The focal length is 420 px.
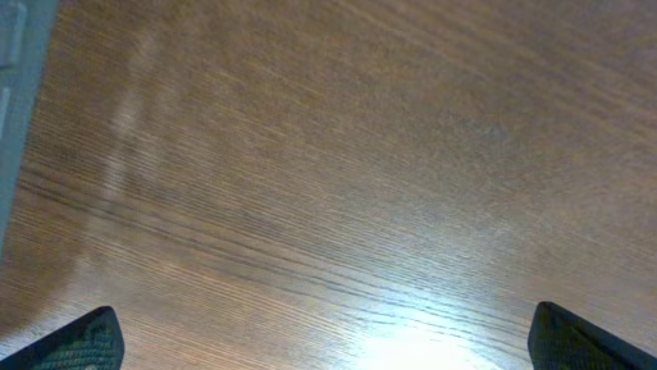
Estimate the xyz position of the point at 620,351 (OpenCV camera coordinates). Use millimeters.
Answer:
(49, 28, 70)

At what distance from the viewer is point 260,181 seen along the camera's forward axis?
245 millimetres

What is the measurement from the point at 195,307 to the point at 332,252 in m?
0.097

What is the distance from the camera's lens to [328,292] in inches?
10.57

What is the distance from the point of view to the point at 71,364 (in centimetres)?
7.7

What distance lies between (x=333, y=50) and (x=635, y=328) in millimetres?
276

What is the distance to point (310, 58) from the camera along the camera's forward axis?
0.225 meters

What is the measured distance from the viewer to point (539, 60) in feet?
0.750

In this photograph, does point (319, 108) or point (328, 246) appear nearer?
point (319, 108)

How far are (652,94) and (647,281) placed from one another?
4.88 inches

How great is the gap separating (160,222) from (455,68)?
0.193 meters

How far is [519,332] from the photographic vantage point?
282mm

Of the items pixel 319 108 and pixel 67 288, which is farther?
pixel 67 288

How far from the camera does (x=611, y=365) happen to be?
6.9cm

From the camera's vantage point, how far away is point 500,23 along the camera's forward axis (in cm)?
22.2

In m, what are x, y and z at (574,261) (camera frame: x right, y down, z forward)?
(0.158, 0.050, 0.267)

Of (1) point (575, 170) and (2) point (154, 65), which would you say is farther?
(1) point (575, 170)

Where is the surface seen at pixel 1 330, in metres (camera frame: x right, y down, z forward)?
(-0.215, 0.096, 0.271)

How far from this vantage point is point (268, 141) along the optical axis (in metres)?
0.238

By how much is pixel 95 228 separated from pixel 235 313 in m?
0.101

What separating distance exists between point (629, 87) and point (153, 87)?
0.880 ft
